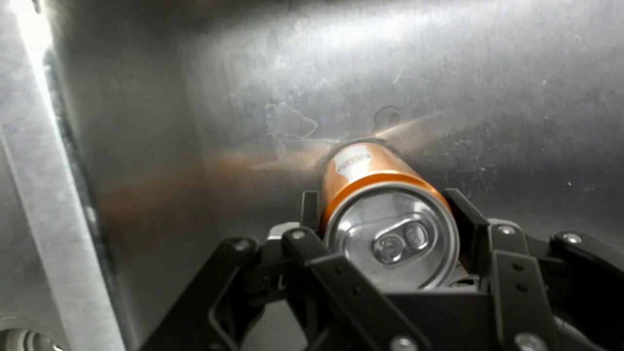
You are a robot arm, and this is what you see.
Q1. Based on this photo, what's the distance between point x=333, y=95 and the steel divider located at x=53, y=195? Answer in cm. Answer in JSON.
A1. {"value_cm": 16.6}

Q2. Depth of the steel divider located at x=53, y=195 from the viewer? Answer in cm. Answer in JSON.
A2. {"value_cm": 12.3}

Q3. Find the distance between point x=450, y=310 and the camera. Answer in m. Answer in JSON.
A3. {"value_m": 0.091}

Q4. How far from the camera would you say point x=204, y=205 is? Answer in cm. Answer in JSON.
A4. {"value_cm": 25.1}

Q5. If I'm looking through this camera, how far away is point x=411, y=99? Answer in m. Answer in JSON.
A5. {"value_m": 0.237}

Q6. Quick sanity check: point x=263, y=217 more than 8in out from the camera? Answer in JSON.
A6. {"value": true}

